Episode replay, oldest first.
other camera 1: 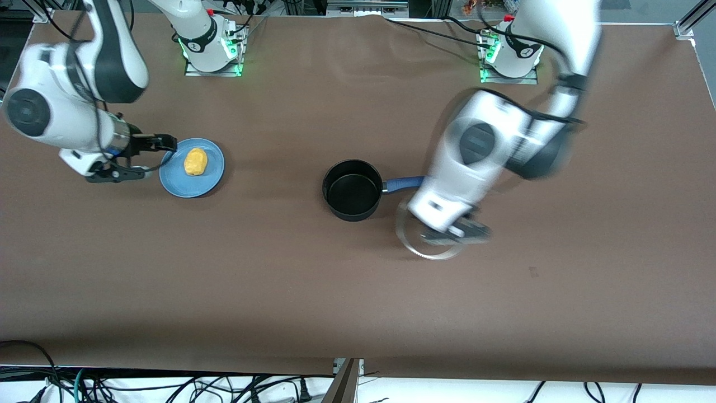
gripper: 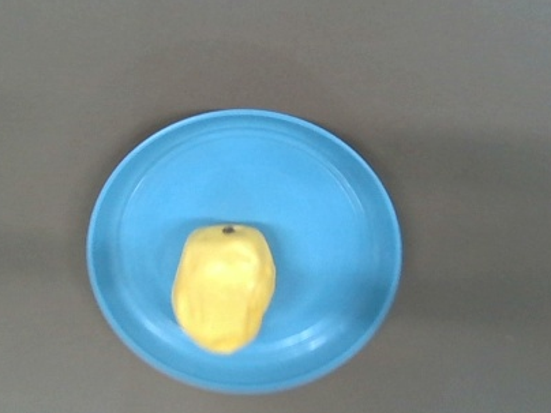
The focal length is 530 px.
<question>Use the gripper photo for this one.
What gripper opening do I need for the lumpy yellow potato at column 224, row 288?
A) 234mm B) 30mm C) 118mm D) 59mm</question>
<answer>D</answer>
